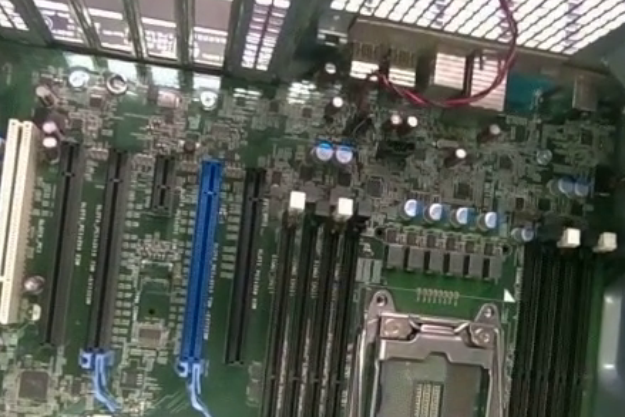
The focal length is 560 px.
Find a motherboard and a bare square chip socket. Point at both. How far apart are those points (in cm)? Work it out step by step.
Motherboard: at (219, 285), depth ≈ 25.8 cm
Bare square chip socket: at (426, 394), depth ≈ 27.1 cm
Gap across the image ≈ 11.2 cm
Depth gap = 27.1 - 25.8 = 1.3 cm
Straight-line distance = √(gap across the image² + depth gap²) = √(11.2² + 1.3²) = 11.3 cm
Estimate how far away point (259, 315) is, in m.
0.261
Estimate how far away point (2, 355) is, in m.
0.244
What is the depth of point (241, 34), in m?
0.220
